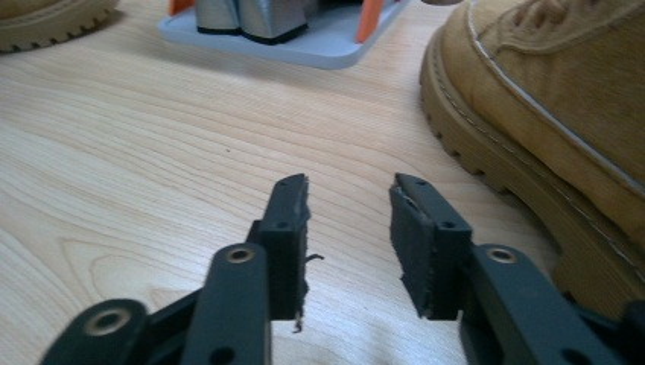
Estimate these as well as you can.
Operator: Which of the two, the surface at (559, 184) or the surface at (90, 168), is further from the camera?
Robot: The surface at (90, 168)
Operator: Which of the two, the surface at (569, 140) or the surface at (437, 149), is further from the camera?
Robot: The surface at (437, 149)
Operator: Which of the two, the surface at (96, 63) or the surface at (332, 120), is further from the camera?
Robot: The surface at (96, 63)
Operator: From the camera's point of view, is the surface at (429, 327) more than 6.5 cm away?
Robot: Yes
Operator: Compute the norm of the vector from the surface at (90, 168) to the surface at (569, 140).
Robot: 27.2 cm
